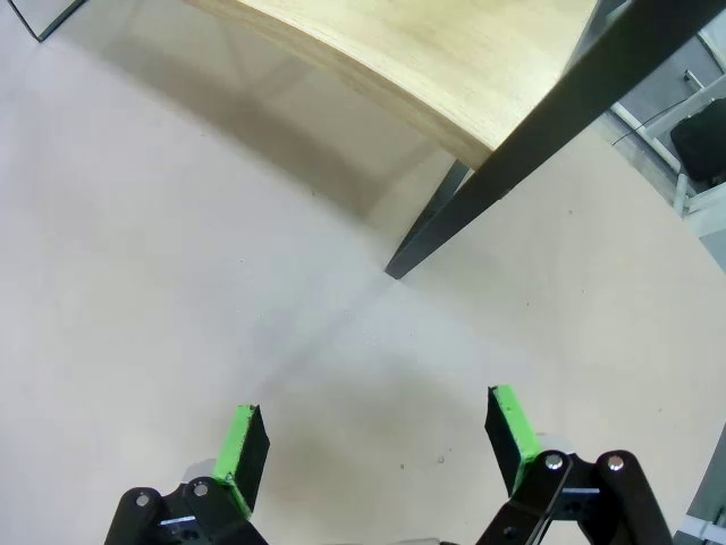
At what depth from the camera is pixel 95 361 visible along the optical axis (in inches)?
8.83

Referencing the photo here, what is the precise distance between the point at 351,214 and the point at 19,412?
281 millimetres

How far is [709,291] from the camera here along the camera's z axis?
0.30 m

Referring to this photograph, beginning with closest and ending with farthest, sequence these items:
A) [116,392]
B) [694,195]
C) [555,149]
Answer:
[555,149] < [116,392] < [694,195]

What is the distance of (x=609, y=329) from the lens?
0.28 metres

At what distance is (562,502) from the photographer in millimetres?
85

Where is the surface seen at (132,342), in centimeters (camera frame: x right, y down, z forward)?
(-14.7, 4.0, 23.0)

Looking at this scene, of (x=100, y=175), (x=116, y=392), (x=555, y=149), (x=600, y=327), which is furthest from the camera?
(x=600, y=327)

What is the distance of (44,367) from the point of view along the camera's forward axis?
0.22 meters

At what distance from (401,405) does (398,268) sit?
86 millimetres

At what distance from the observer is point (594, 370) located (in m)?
0.27

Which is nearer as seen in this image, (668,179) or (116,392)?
(116,392)

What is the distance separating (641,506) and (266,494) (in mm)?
218

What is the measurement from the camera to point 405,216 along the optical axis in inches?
10.57

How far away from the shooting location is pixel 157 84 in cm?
26.1

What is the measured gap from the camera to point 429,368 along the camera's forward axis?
254mm

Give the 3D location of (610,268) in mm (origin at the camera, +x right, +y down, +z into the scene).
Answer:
(199, -9, 286)

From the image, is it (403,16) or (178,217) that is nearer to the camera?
(403,16)

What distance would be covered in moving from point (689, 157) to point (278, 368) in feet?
6.06

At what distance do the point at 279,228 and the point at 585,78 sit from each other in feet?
0.70

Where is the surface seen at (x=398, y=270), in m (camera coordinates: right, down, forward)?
(0.022, -0.006, 0.249)

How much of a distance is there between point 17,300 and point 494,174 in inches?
12.23

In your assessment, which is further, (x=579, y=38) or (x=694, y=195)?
(x=694, y=195)
